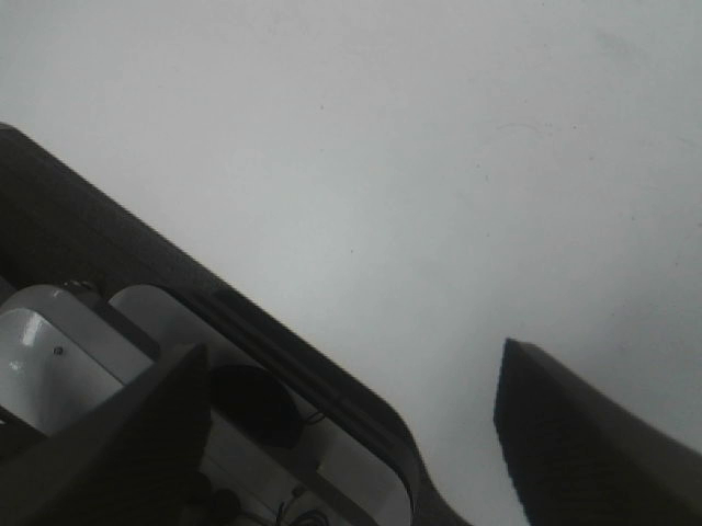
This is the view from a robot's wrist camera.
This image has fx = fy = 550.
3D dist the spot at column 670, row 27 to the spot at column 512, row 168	10.7 centimetres.
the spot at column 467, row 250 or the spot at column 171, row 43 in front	The spot at column 467, row 250.
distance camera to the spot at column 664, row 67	28.3 centimetres.
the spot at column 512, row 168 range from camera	29.2 centimetres.
